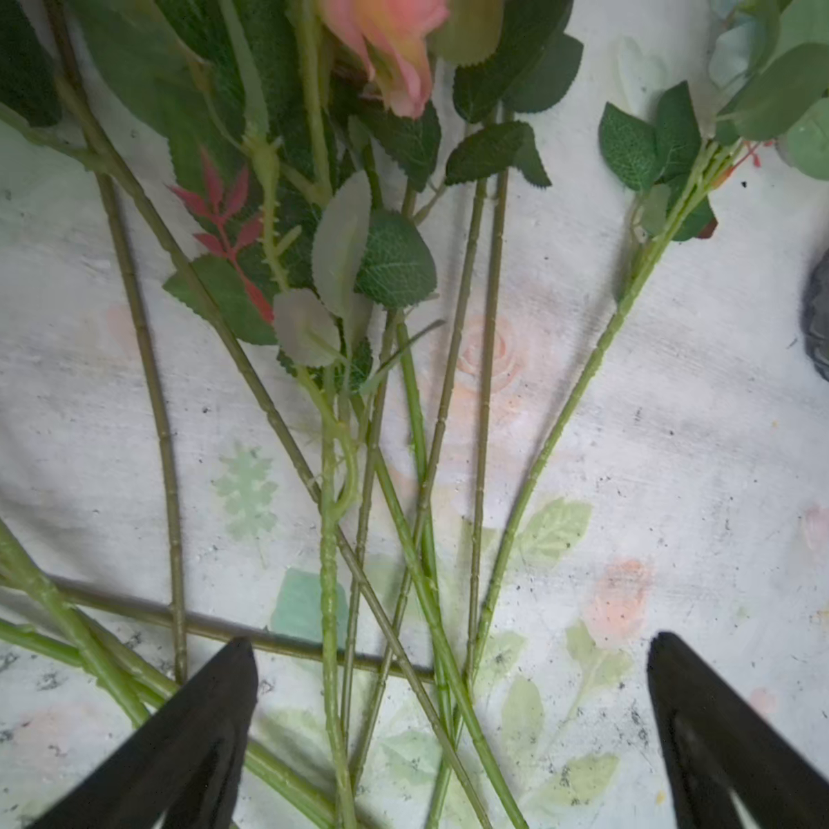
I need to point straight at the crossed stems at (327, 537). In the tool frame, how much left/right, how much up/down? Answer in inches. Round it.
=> Left by 2 in and down by 1 in
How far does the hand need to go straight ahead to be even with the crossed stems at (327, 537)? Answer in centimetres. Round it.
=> Roughly 6 cm
